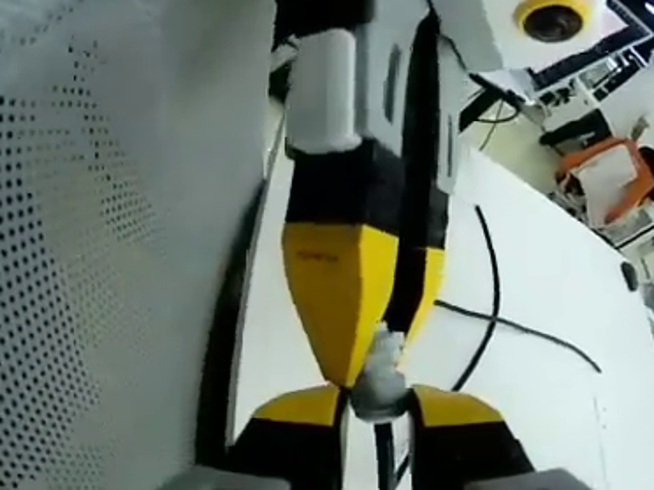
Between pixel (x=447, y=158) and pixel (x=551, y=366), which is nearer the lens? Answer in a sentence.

That's pixel (x=447, y=158).

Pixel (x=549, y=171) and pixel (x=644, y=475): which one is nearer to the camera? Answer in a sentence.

Pixel (x=644, y=475) is closest.

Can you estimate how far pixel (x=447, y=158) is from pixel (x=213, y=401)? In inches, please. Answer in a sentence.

It's about 9.1 inches.

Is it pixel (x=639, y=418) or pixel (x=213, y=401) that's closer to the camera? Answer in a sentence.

It looks like pixel (x=213, y=401) is nearer.

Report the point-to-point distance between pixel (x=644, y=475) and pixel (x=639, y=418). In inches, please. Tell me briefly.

Estimated: 5.5 inches.

